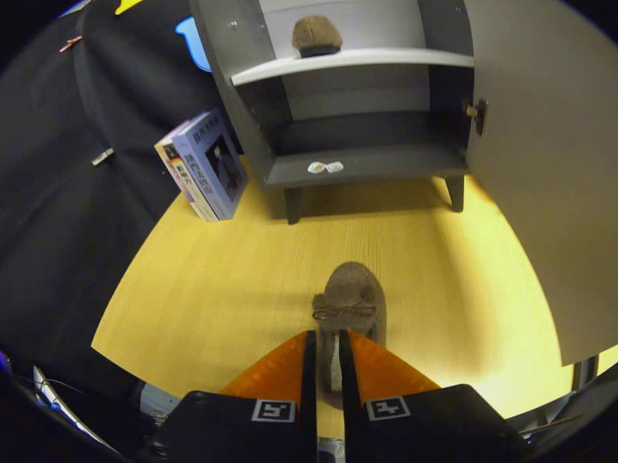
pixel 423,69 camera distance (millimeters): 416
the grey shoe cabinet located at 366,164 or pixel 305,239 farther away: pixel 305,239
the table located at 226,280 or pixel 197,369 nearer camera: pixel 197,369
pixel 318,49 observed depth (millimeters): 261
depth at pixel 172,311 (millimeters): 407
